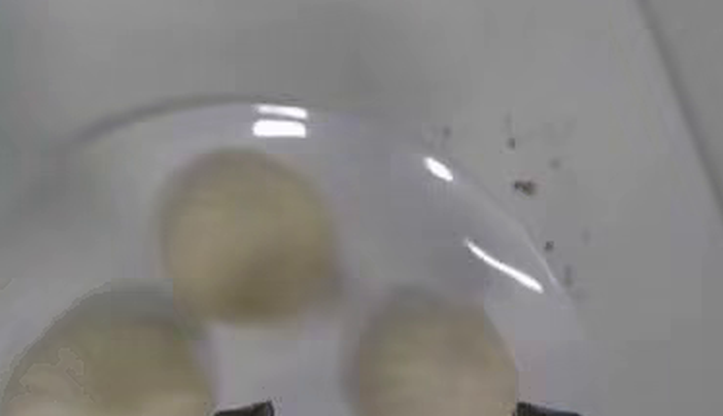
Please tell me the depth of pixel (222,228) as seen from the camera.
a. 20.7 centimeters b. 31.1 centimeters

b. 31.1 centimeters

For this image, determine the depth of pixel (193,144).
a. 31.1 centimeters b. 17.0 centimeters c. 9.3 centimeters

a. 31.1 centimeters

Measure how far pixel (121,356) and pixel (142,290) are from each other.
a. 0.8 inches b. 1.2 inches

b. 1.2 inches

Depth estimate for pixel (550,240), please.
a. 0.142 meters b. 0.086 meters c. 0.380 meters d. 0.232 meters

c. 0.380 meters

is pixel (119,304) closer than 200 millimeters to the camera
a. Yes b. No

b. No

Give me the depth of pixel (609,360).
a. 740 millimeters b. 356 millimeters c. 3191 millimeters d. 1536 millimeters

b. 356 millimeters

